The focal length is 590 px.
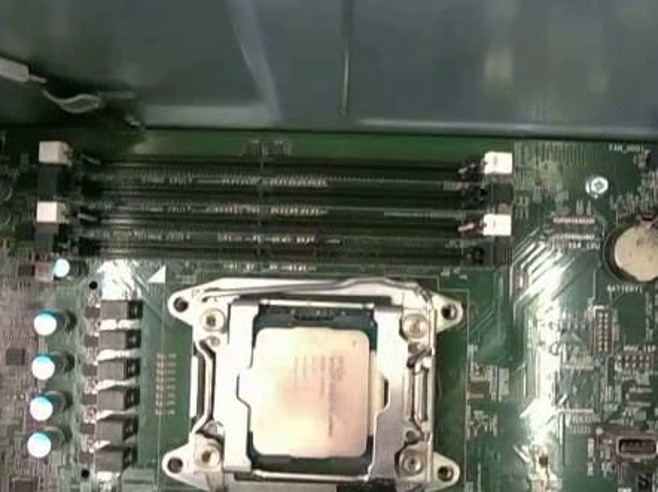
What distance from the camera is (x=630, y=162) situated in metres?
0.212

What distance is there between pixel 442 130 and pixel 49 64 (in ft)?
0.413

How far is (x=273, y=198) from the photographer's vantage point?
208 mm

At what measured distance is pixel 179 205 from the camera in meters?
0.210

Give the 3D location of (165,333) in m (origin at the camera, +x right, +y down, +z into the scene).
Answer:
(-0.057, 0.031, 0.206)

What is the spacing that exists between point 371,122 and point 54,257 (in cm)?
12.0

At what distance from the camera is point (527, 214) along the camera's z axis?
21.0 cm

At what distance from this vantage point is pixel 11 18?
0.145 m

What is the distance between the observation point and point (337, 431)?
0.638 ft

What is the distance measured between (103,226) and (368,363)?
4.07 inches

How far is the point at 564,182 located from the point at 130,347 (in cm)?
16.3

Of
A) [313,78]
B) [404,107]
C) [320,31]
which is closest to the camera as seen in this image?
[320,31]

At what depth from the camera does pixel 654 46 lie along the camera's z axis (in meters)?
0.144

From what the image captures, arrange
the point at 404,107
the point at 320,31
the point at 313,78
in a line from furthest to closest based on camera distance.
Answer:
the point at 404,107
the point at 313,78
the point at 320,31

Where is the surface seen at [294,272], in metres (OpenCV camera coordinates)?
(-0.012, 0.010, 0.207)

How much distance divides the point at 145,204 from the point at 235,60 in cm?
7.2

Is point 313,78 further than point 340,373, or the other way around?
point 340,373

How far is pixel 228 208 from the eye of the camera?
0.688 feet

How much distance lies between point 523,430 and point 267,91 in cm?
14.2

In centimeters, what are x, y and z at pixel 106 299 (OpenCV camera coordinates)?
(-7.6, 1.8, 20.1)

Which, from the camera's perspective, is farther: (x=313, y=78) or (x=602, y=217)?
(x=602, y=217)

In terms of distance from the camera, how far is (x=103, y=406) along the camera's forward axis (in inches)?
7.76

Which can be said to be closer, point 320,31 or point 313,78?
point 320,31
